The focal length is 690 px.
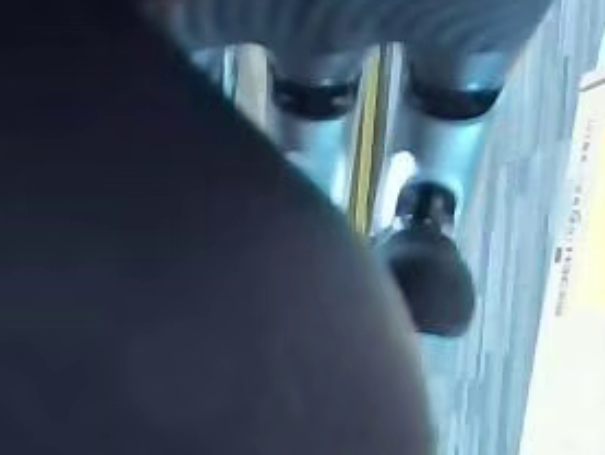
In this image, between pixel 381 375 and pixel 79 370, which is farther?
pixel 381 375

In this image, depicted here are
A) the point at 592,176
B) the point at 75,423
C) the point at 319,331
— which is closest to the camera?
the point at 75,423

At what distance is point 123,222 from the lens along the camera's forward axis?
0.079 m

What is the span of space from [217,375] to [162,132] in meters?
0.030

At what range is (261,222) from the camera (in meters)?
0.088

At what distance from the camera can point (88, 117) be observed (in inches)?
3.24

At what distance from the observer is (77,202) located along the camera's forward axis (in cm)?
7.8

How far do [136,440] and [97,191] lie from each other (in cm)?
2.9

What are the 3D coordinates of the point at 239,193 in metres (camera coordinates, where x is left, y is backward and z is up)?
(0.008, -0.088, 0.004)

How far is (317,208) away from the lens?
0.093 metres

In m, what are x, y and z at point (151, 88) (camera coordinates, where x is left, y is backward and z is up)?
(0.017, -0.080, 0.015)

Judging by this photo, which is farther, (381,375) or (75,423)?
(381,375)

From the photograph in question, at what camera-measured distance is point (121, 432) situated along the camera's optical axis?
2.81 inches

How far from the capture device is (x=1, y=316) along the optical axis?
7.1 centimetres

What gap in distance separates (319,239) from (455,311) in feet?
0.282

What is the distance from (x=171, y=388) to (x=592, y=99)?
1.416 ft

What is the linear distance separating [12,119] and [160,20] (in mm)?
20

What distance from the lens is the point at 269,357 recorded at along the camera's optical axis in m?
0.084

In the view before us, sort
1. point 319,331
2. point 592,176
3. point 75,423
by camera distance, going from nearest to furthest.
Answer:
1. point 75,423
2. point 319,331
3. point 592,176

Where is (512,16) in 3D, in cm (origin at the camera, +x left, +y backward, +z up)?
(-3.0, -11.4, 3.0)

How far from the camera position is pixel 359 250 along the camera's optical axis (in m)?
0.097
